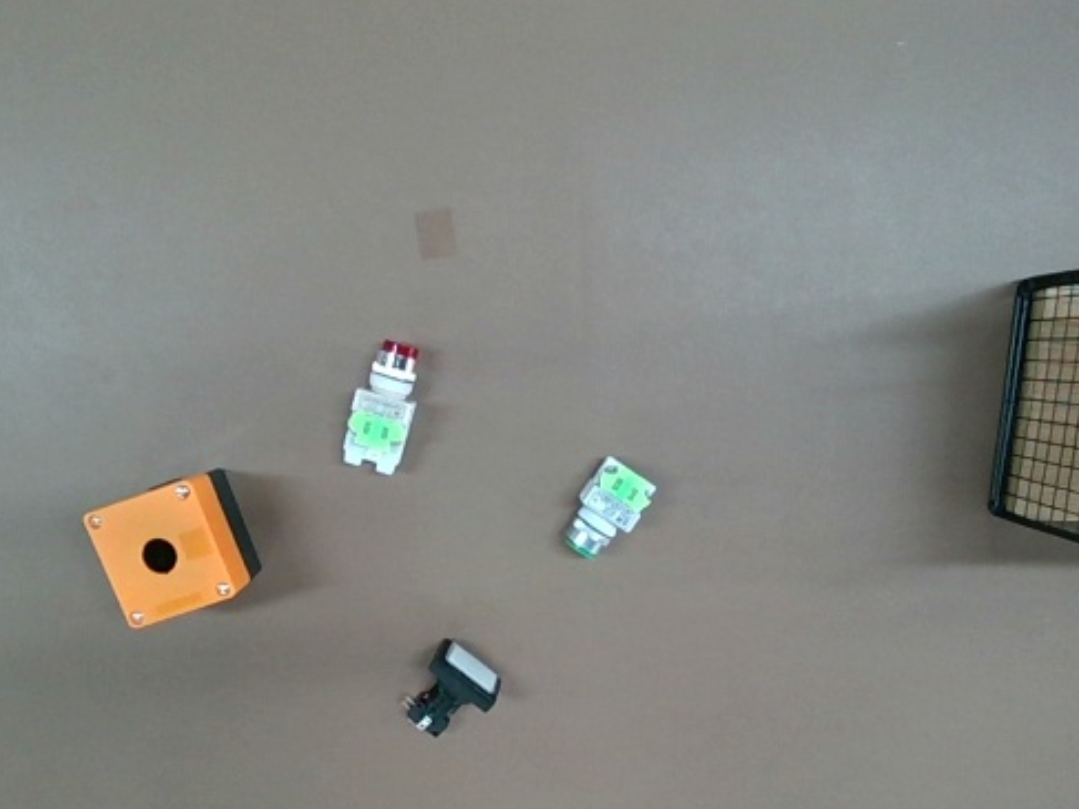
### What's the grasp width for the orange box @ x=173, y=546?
roughly 86 mm

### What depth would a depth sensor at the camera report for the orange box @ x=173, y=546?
roughly 524 mm

